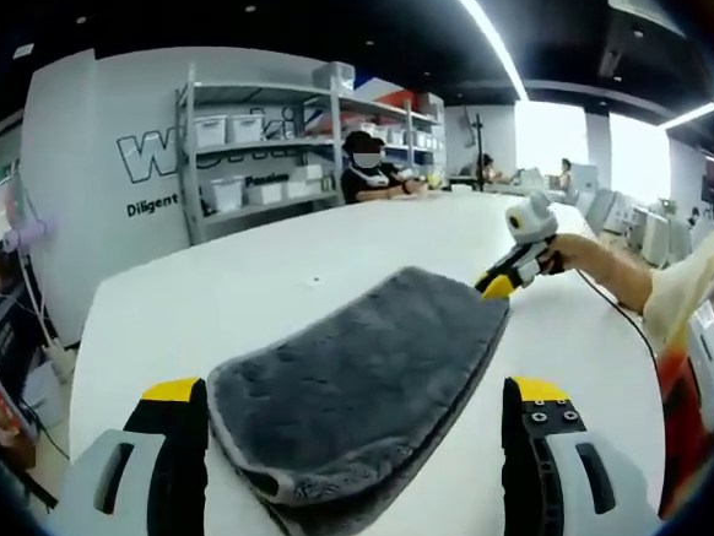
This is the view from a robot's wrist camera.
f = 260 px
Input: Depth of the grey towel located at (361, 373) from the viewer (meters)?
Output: 0.218
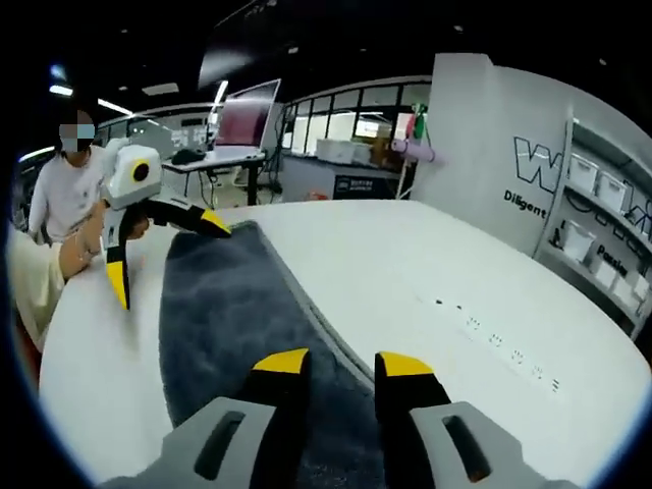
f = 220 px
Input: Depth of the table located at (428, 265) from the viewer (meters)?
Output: 0.376
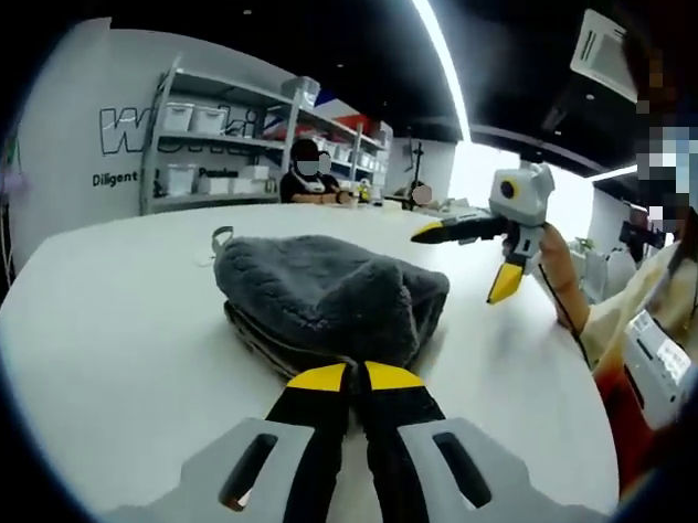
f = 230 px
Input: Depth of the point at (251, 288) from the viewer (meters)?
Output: 0.148
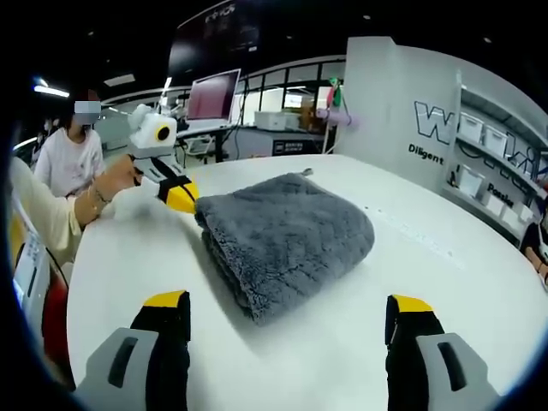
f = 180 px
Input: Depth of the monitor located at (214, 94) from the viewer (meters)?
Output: 0.614
